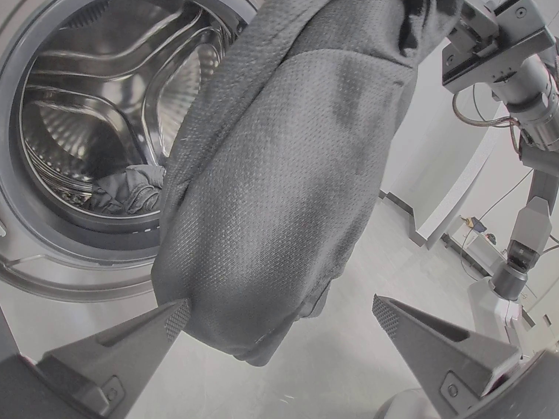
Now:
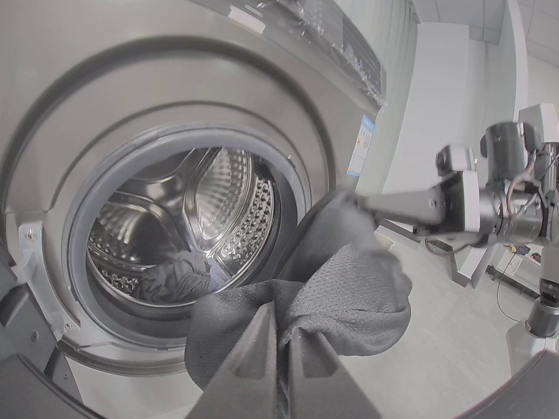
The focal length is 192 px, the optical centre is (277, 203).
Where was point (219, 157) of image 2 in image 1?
[189, 60]
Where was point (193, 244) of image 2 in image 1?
[151, 161]
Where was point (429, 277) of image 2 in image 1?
[389, 229]
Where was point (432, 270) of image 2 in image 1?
[393, 224]
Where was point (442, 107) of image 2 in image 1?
[431, 72]
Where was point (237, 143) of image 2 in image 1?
out of view
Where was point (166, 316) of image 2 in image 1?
[113, 228]
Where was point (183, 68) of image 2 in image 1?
out of view
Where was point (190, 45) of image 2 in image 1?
out of view
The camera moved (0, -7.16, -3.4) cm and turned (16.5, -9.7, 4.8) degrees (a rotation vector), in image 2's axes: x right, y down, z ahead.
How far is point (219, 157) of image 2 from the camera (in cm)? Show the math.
Match in image 1: (189, 60)
Lens distortion: too large to triangulate
Depth ≈ 49.8 cm
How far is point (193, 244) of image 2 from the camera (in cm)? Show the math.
Match in image 1: (151, 161)
Lens distortion: too large to triangulate
Depth ≈ 53.6 cm
